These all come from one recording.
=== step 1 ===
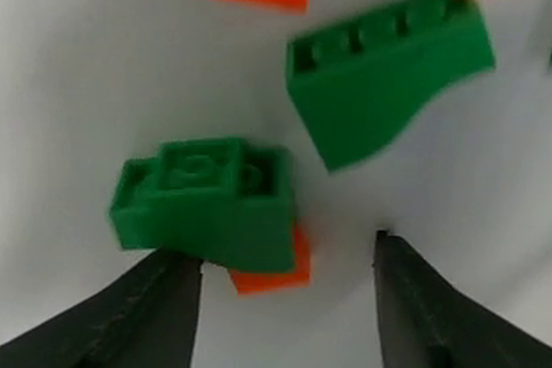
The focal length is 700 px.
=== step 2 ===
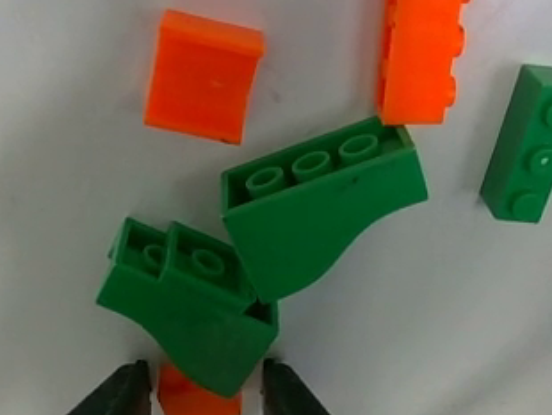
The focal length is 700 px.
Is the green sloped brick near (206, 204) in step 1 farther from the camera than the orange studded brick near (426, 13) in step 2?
Yes
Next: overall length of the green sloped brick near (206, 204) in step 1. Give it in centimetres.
3.5cm
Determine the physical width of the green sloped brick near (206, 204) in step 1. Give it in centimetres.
2.3cm
